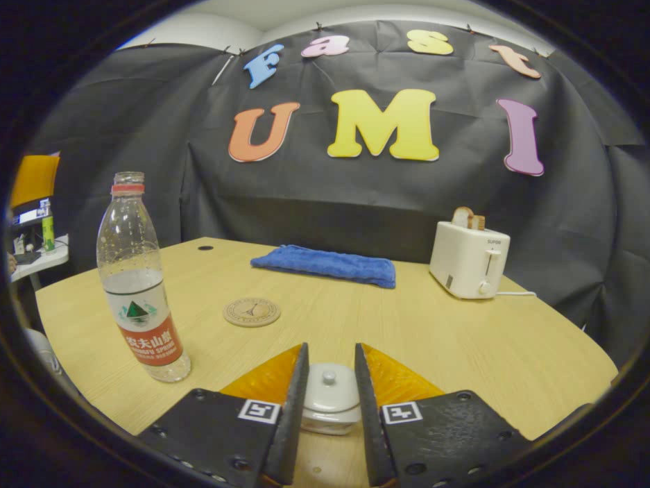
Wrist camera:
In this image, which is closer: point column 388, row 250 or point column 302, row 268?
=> point column 302, row 268
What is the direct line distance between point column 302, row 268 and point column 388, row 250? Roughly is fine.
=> 28 centimeters
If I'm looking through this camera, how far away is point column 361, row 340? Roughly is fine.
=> 26 centimeters
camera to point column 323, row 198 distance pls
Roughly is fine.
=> 66 centimeters
